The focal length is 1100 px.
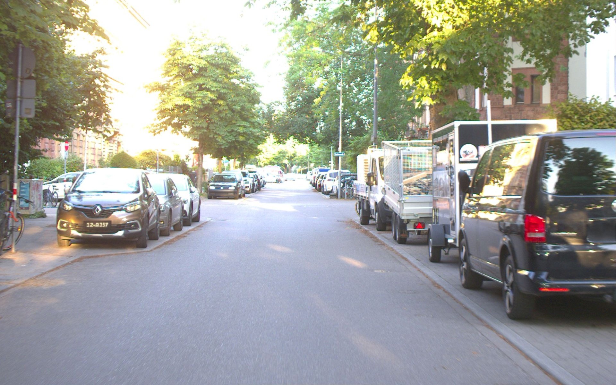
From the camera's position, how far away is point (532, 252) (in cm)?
1070

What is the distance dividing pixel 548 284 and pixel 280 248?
11.3 meters

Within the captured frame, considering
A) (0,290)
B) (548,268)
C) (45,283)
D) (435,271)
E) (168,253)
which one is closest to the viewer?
(548,268)

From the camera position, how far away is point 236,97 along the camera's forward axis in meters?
66.2

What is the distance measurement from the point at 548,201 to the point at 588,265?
2.37ft

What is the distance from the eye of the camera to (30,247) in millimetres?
21046

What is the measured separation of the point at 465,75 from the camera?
85.9ft

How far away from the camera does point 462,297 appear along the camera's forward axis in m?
13.8

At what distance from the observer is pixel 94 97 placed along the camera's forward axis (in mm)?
28534

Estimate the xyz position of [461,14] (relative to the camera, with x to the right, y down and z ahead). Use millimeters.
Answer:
(3796, -4217, 26843)

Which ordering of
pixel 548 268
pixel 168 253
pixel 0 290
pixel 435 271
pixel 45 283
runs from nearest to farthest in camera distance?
pixel 548 268 → pixel 0 290 → pixel 45 283 → pixel 435 271 → pixel 168 253

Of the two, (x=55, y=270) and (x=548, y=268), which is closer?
(x=548, y=268)

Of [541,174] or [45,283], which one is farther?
[45,283]

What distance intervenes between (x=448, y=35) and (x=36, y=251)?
418 inches

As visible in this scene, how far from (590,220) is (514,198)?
1.26 metres

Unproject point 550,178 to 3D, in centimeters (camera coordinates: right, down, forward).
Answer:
(237, -10, 1066)

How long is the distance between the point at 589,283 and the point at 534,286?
20.7 inches

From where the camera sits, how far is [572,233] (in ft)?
34.9

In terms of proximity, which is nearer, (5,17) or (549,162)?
(549,162)

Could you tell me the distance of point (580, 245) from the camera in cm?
1066

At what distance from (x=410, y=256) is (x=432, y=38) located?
10.6 meters

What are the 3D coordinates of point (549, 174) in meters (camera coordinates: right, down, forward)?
(2.37, -0.14, 10.70)

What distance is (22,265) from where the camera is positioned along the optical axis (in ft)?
58.3
